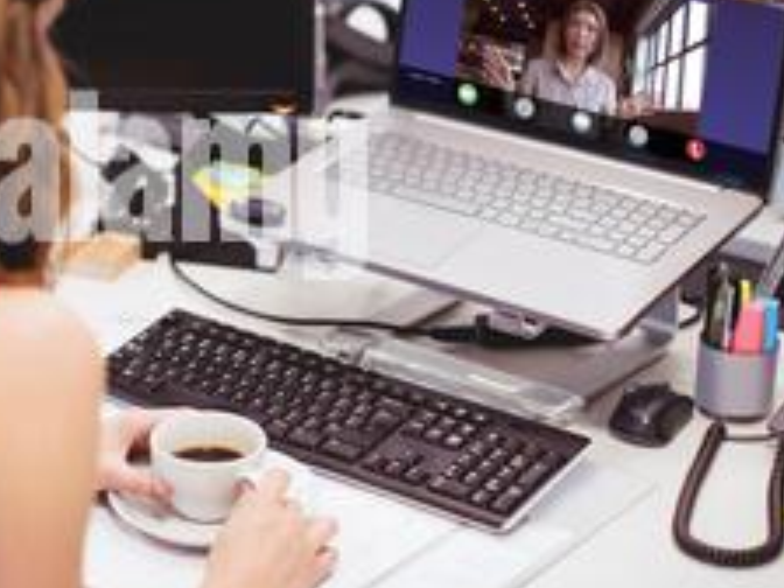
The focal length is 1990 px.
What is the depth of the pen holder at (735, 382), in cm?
184.2
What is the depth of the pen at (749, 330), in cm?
183.0
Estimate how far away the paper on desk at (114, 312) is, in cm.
206.6
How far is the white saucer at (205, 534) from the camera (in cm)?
164.8
